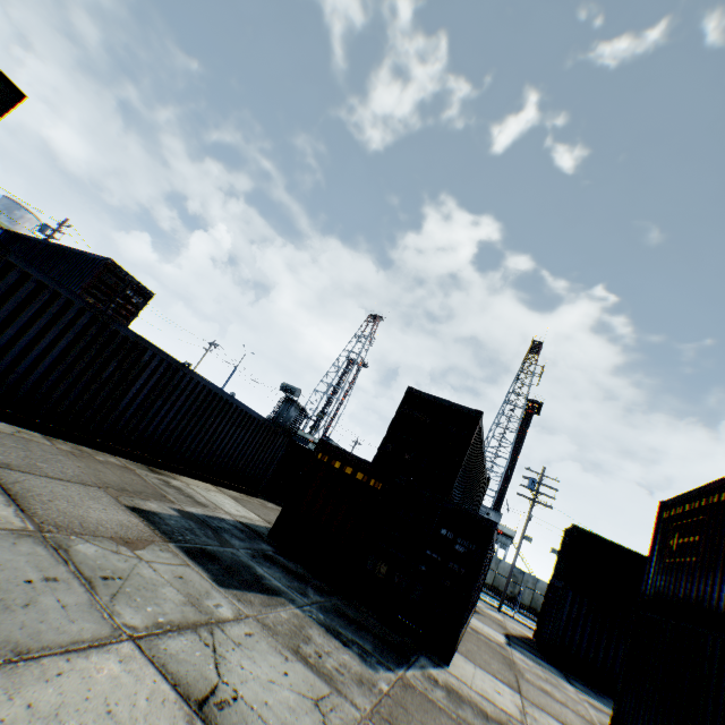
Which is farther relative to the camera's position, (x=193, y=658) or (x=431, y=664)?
(x=431, y=664)

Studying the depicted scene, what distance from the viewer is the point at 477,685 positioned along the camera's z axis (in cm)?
717

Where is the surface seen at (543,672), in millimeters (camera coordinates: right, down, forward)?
(5884, 10089, 11805)

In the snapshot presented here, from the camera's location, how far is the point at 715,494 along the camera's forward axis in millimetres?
7988

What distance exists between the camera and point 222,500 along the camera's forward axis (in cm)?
1158

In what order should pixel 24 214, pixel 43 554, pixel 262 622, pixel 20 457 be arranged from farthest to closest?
1. pixel 24 214
2. pixel 20 457
3. pixel 262 622
4. pixel 43 554

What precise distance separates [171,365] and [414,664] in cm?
928

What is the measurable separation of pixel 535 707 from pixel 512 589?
114ft

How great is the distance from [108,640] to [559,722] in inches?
367

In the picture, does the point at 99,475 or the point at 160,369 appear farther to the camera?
the point at 160,369

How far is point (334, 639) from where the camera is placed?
5.75m

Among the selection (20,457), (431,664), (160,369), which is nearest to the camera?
(20,457)

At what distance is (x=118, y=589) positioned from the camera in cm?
401

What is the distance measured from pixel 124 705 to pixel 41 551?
87.4 inches

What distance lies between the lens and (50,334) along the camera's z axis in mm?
7855

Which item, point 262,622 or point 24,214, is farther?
point 24,214

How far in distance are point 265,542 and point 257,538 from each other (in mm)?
237

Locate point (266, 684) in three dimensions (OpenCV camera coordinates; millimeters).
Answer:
(-994, 3348, 3766)

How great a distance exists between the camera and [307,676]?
431 centimetres

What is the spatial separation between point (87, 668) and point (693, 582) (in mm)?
10610

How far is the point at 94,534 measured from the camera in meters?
4.96

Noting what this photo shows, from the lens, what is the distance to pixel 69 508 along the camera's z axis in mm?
5328

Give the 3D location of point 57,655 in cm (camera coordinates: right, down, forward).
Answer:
(-234, 225, 278)
